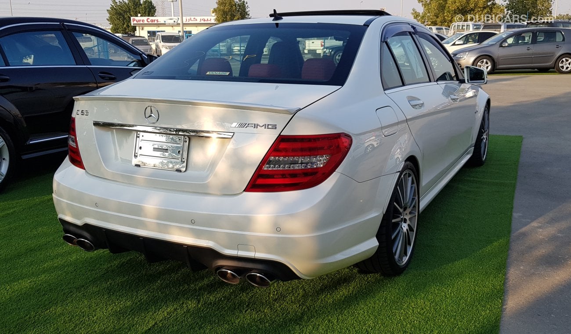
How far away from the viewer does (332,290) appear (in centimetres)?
303

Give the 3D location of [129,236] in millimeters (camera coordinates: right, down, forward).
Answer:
(-798, 355, 2609)

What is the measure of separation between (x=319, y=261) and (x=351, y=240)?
23 centimetres

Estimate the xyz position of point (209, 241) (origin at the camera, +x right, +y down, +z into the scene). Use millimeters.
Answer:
(-361, 357, 2424)

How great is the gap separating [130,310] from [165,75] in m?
1.41

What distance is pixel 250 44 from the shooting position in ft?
11.1

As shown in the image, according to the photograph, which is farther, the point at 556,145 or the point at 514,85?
the point at 514,85

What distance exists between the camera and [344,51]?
3016mm

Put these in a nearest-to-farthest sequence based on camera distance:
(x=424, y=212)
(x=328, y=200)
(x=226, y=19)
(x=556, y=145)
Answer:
(x=328, y=200) → (x=424, y=212) → (x=556, y=145) → (x=226, y=19)

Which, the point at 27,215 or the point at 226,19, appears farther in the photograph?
the point at 226,19

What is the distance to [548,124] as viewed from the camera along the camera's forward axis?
8578 mm

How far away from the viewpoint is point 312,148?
2.34 m

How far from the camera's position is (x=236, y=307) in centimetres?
286

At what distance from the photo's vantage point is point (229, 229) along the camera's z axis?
237 cm

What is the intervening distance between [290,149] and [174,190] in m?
0.64

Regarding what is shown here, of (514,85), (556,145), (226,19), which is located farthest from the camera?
(226,19)

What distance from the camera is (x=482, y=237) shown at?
375cm

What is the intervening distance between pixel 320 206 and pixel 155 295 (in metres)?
1.26

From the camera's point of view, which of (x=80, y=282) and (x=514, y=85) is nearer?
(x=80, y=282)

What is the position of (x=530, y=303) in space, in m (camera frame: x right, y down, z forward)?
(1.37, 0.76, 2.85)

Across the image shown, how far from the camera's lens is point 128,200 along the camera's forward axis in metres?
2.58

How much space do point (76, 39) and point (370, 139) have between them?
4.41 metres

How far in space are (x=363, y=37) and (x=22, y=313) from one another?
99.9 inches
